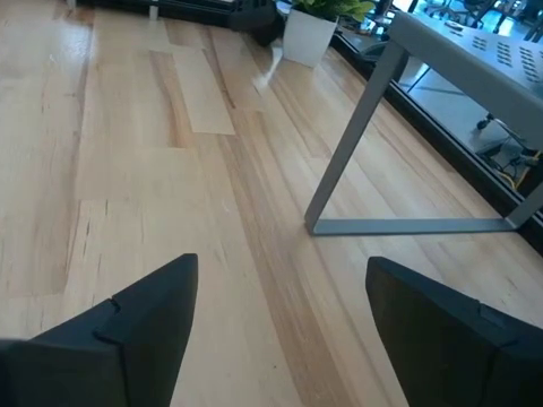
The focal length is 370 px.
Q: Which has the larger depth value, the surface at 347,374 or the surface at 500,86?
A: the surface at 347,374
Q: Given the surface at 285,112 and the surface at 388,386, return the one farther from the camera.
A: the surface at 285,112
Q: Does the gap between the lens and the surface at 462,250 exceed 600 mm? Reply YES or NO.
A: NO
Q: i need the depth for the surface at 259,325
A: 208 mm
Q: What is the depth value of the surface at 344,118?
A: 444 mm
